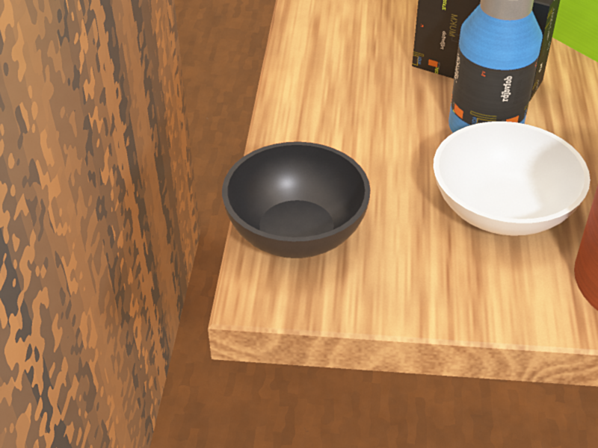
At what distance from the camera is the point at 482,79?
55.7 centimetres

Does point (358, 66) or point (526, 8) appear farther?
point (358, 66)

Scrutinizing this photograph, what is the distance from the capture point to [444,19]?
2.021ft

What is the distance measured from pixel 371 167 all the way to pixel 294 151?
58mm

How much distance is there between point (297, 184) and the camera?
552 mm

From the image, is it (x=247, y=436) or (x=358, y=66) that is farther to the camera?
(x=247, y=436)

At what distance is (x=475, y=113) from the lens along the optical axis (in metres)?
0.58

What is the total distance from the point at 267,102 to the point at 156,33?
20.03 inches

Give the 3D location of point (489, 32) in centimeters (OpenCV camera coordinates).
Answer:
(11.1, -11.1, 54.1)

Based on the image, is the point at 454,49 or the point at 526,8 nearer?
the point at 526,8

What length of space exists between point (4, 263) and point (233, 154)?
95.1 centimetres

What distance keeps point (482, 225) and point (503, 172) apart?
0.214 feet

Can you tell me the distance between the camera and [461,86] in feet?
1.88

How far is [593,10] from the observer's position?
63.9 centimetres

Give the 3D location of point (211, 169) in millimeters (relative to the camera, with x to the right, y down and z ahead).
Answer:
(-149, -93, 1577)

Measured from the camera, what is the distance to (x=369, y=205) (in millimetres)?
553

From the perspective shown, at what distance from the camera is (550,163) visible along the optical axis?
1.822ft
